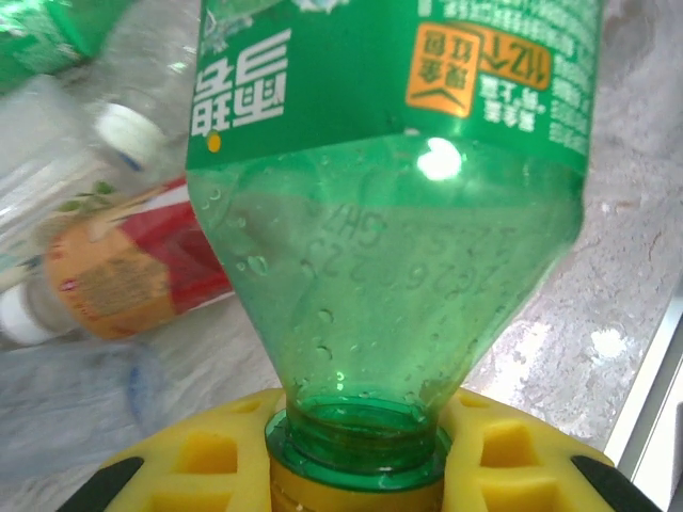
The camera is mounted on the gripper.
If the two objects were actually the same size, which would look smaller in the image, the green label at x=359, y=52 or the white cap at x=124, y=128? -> The white cap
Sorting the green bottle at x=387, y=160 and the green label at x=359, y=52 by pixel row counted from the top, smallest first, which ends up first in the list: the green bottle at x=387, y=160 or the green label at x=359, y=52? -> The green label
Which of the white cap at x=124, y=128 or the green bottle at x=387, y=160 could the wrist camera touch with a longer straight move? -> The white cap
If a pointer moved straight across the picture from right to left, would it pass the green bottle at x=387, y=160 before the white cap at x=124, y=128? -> Yes
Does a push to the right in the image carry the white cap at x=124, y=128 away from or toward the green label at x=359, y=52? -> Toward
